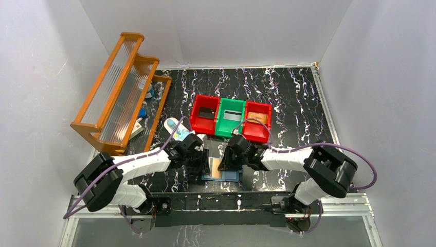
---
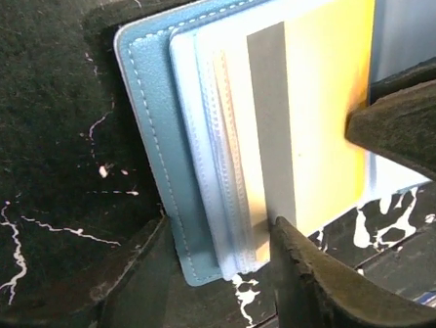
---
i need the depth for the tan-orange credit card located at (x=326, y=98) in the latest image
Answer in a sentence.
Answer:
The depth at the tan-orange credit card located at (x=326, y=98) in the latest image is 0.138 m.
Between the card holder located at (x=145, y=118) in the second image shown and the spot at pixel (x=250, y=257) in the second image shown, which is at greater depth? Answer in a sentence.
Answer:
Of the card holder located at (x=145, y=118) in the second image shown and the spot at pixel (x=250, y=257) in the second image shown, the camera is farther from the spot at pixel (x=250, y=257) in the second image shown.
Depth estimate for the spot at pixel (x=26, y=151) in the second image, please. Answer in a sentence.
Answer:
Seen from the camera, the spot at pixel (x=26, y=151) in the second image lies at a depth of 0.118 m.
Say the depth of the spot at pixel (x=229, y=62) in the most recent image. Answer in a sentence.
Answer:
Looking through the camera, the spot at pixel (x=229, y=62) in the most recent image is about 0.118 m away.
